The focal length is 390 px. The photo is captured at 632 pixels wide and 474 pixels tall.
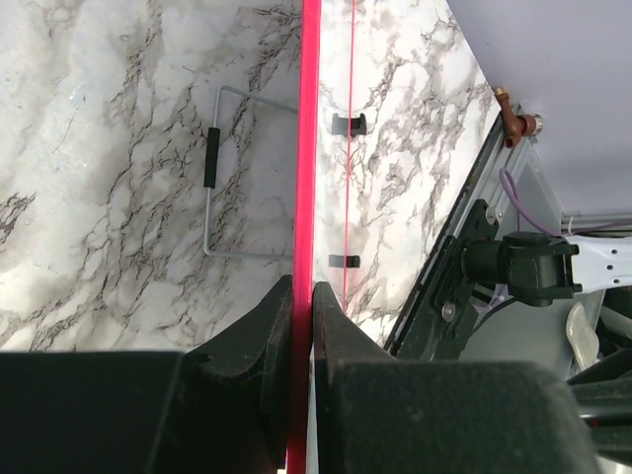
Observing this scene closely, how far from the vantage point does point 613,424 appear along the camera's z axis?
15.4cm

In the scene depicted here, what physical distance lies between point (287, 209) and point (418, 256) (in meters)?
0.215

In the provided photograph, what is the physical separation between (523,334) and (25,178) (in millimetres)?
750

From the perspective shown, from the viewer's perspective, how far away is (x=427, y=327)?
533 millimetres

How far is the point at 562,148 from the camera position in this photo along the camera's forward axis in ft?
2.297

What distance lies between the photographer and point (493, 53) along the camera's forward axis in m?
0.621

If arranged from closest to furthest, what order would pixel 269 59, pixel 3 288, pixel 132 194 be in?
1. pixel 3 288
2. pixel 132 194
3. pixel 269 59

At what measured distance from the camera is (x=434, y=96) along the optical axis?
54.0 cm

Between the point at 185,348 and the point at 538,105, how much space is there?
2.215 ft

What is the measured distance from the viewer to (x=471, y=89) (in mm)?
599

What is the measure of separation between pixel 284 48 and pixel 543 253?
0.377 metres

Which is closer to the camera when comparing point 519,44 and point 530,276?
point 530,276

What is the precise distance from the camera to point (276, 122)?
38.5 cm

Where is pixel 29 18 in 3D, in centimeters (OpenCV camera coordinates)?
(-20.0, -15.4, 26.5)

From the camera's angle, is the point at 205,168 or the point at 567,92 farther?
the point at 567,92

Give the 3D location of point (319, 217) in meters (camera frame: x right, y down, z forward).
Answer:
(0.001, -0.026, 0.418)

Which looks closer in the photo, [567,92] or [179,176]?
[179,176]

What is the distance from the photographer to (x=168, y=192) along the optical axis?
322 mm

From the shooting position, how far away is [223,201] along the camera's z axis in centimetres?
35.2

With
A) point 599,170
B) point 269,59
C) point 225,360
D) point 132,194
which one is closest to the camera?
point 225,360

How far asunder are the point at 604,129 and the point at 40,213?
78.3 centimetres

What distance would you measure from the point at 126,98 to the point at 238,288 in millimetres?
184

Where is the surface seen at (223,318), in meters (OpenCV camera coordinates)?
(-0.087, 0.070, 0.352)
